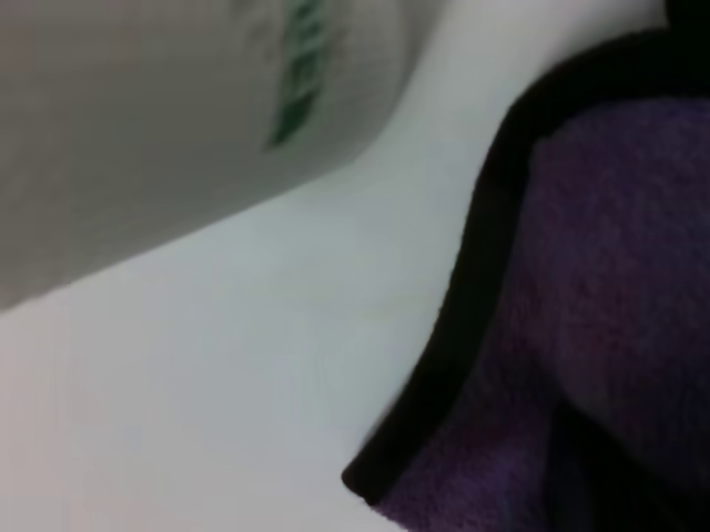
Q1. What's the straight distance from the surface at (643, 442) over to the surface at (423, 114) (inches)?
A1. 2.7 inches.

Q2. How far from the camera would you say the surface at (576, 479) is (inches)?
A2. 3.9 inches.

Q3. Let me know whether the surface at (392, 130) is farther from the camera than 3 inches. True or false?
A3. True.

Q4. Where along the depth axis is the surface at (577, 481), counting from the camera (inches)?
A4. 3.8 inches.

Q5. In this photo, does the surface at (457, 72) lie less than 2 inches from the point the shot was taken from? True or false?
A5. False.

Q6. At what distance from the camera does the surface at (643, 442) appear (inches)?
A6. 4.3 inches.

